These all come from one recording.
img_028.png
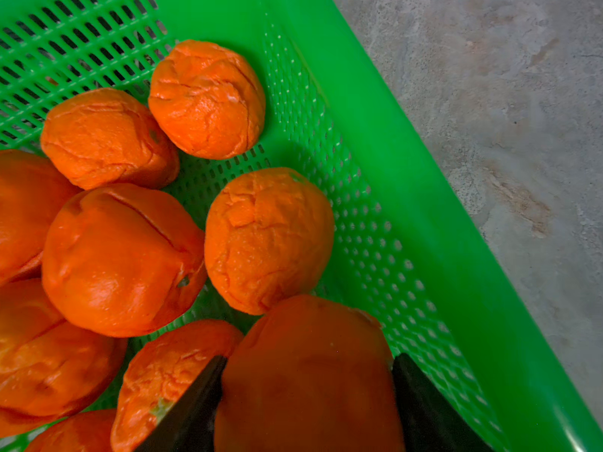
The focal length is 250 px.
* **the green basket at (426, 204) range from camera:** 3 in
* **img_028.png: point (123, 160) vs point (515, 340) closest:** Point (515, 340)
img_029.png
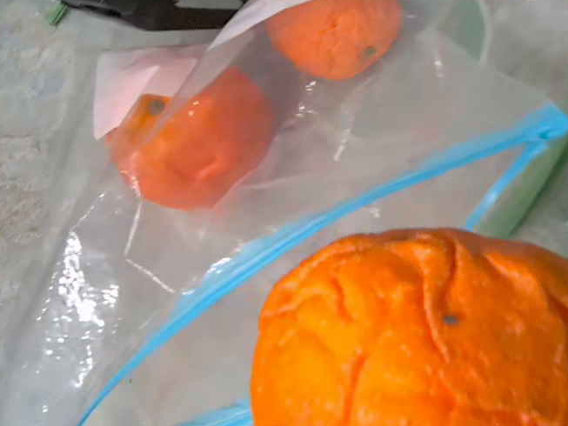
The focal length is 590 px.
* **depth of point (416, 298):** 3 in
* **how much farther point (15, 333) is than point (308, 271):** 10 in
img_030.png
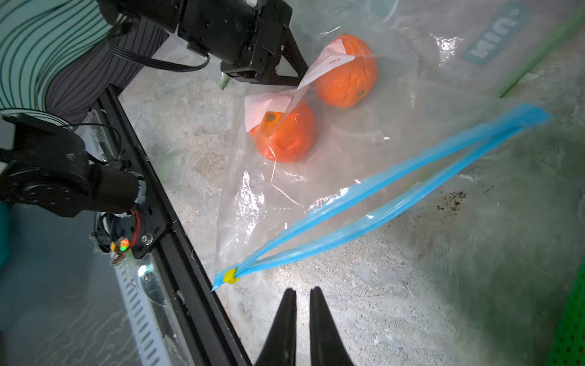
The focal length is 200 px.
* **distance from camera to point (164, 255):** 12 in
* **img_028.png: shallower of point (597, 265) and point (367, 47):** Point (597, 265)
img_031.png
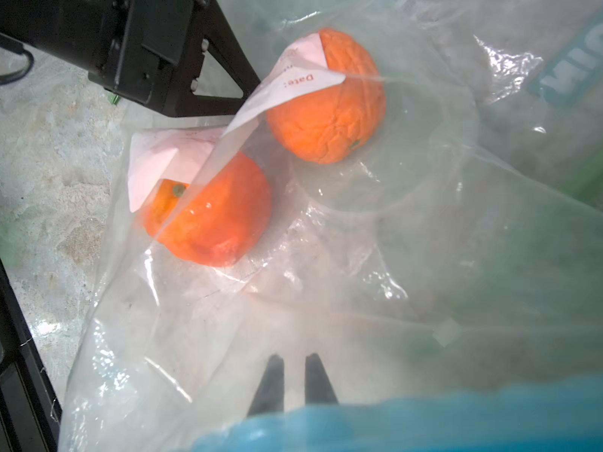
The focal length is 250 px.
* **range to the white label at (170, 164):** 5 in
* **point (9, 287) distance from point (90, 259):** 4 in
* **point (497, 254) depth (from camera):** 6 in
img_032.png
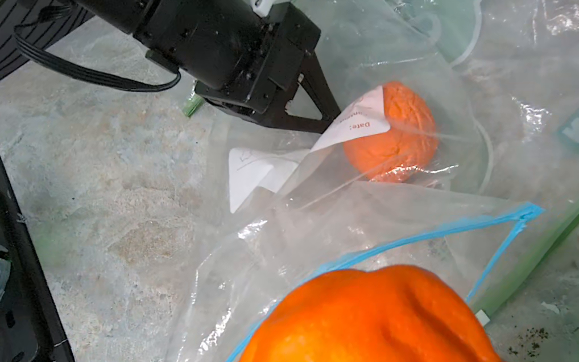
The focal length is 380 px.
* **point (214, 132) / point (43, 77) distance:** 10 in
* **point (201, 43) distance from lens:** 10 in
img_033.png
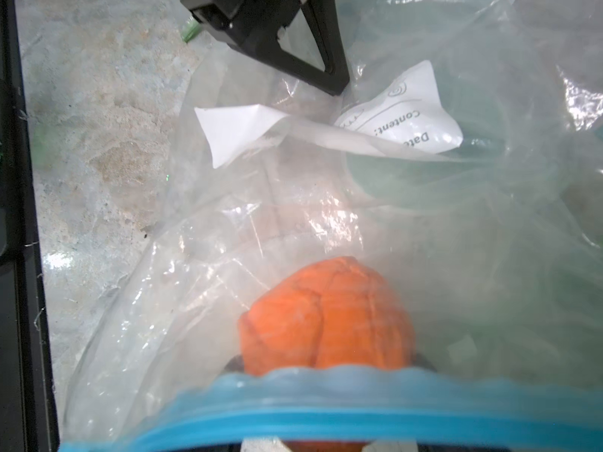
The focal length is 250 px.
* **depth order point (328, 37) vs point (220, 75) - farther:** Point (220, 75)
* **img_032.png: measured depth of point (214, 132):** 15 in
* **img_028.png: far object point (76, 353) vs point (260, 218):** Point (76, 353)
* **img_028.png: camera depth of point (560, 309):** 6 in
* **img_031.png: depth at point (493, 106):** 7 in
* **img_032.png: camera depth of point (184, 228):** 14 in
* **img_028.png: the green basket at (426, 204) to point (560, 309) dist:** 6 in
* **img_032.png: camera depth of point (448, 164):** 11 in
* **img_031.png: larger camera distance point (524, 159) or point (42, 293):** Point (42, 293)
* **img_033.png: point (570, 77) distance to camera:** 6 in
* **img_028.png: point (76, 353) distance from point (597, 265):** 12 in
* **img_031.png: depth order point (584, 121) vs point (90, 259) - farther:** Point (90, 259)
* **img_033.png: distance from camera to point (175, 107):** 9 in
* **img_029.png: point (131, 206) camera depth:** 14 in
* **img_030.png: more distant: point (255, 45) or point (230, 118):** Point (230, 118)
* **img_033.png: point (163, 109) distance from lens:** 9 in
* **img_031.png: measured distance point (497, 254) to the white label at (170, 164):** 7 in
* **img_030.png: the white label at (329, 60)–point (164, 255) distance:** 13 in
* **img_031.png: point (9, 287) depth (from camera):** 9 in
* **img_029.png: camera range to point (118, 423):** 12 in
